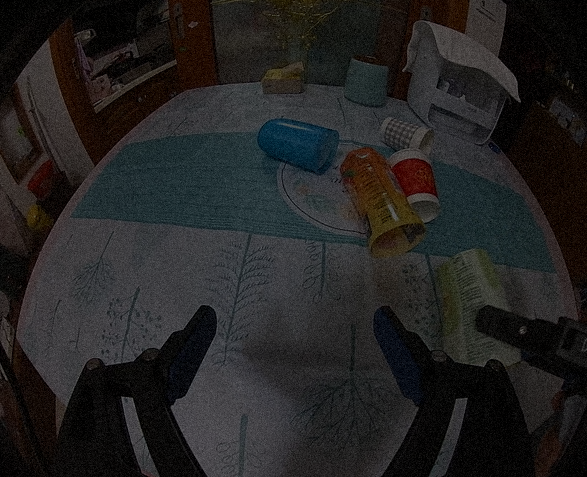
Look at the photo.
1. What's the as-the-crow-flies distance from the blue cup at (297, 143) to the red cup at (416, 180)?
Looks like 0.155m.
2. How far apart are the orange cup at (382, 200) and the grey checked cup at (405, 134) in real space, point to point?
approx 0.201m
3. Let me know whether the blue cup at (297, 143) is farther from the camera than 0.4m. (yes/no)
No
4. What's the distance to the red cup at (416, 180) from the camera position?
I'd estimate 0.226m.
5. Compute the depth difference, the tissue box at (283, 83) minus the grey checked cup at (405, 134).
The tissue box at (283, 83) is 0.169m farther back.
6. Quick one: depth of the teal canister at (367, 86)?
It's about 0.429m away.
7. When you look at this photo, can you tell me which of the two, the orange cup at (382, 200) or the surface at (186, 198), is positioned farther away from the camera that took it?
I think the surface at (186, 198).
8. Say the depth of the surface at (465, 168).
That's 0.354m.
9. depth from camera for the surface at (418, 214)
That's 0.245m.
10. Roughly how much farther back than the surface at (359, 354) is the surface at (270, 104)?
0.278m.
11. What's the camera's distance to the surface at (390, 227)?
Somewhere near 0.187m.
